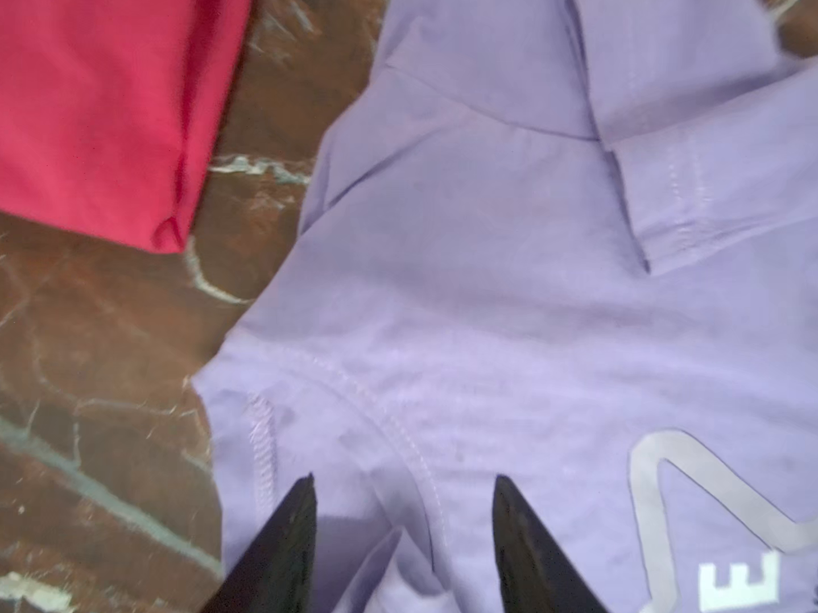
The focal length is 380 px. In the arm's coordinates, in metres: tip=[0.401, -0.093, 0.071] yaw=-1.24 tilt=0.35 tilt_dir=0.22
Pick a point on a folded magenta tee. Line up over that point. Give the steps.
Folded magenta tee: at (36, 72)
Going straight down, the gripper lands at: (393, 409)
Gap right in the picture ≈ -0.102 m
Gap up in the picture ≈ 0.105 m
Picture right, in the arm's axes = (cos(yaw), sin(yaw)) = (cos(-1.24), sin(-1.24)) = (0.325, -0.946)
Picture up, in the arm's axes = (-sin(yaw), cos(yaw)) = (0.946, 0.325)
Move = gap right × picture right + gap up × picture up = -0.102 × (0.325, -0.946) + 0.105 × (0.946, 0.325) = (0.066, 0.131) m
Goal = tip + move = (0.401, -0.093) + (0.066, 0.131) = (0.467, 0.038) m
Length of the move = √(0.066² + 0.131²) = 0.147 m
Lined up before the move (within 0.02 m)? 0.147 ≥ 0.02, so no
